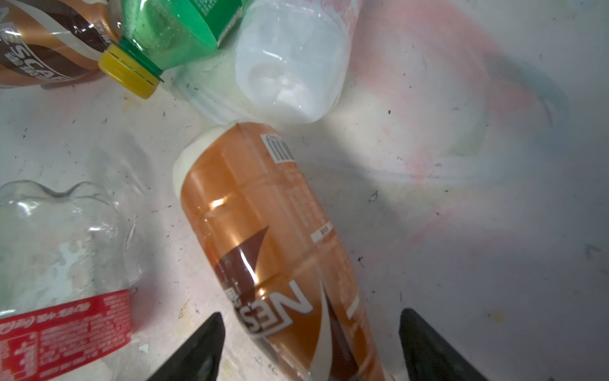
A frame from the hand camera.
Operator: Would moving the green bottle at (x=174, y=32) leftward in the camera view bring it horizontally closer to the white plastic bottle at (x=297, y=35)?
Robot: no
Operator: Which way would a fan aimed from the white plastic bottle at (x=297, y=35) at the green bottle at (x=174, y=32) push the air, left or right as seen by the camera?
Robot: left
Operator: For a grab at the centre of this view, which way would the grab be too far relative to the brown Nescafe bottle at (x=55, y=35), right or left?
Robot: right
Operator: A shout from the camera bounces off each object. Which of the white plastic bottle at (x=297, y=35) or the brown Nescafe bottle at (x=55, y=35) sends its echo back quicker?
Robot: the white plastic bottle
